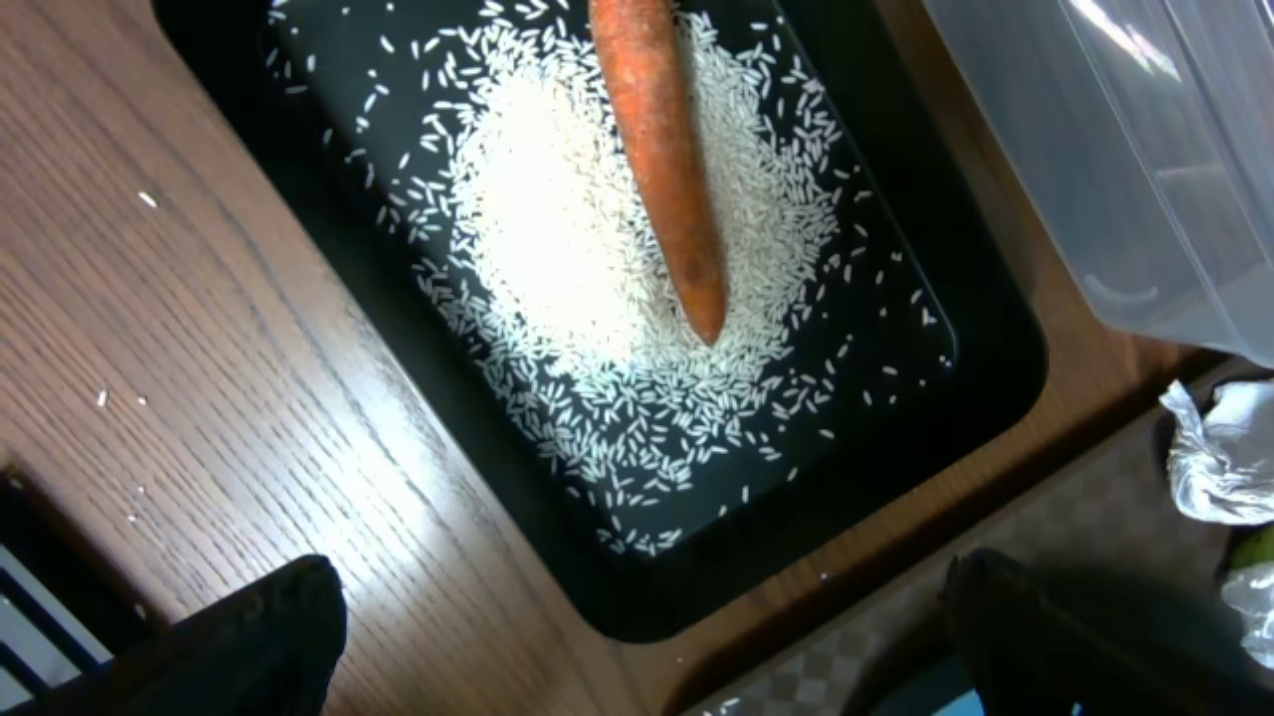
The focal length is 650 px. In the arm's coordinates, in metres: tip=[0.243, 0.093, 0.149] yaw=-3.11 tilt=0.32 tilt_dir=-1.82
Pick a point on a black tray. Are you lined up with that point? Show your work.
Black tray: at (643, 595)
Where the gripper would land: (602, 387)
Offset right in the picture ≈ 0.016 m
Offset up in the picture ≈ -0.081 m
Picture right, in the arm's axes = (cos(yaw), sin(yaw)) = (cos(-3.11), sin(-3.11)) = (-1.000, -0.032)
Picture up, in the arm's axes = (-sin(yaw), cos(yaw)) = (0.032, -1.000)
Move = offset right * picture right + offset up * picture up = 0.016 * (-1.000, -0.032) + (-0.081) * (0.032, -1.000) = (-0.019, 0.080) m
Goal = tip + move = (0.243, 0.093) + (-0.019, 0.080) = (0.224, 0.173) m
Length of the move = sqrt((-0.019)^2 + 0.080^2) = 0.082 m
Lined up (within 0.02 m)? 0.082 >= 0.02, so no
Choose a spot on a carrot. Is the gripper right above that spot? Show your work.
Carrot: at (634, 32)
Where the gripper would land: (602, 387)
Offset right in the picture ≈ 0.009 m
Offset up in the picture ≈ 0.120 m
Picture right, in the arm's axes = (cos(yaw), sin(yaw)) = (cos(-3.11), sin(-3.11)) = (-1.000, -0.032)
Picture up, in the arm's axes = (-sin(yaw), cos(yaw)) = (0.032, -1.000)
Move = offset right * picture right + offset up * picture up = 0.009 * (-1.000, -0.032) + 0.120 * (0.032, -1.000) = (-0.005, -0.120) m
Goal = tip + move = (0.243, 0.093) + (-0.005, -0.120) = (0.238, -0.027) m
Length of the move = sqrt((-0.005)^2 + (-0.120)^2) = 0.120 m
Lined up (within 0.02 m)? 0.120 >= 0.02, so no
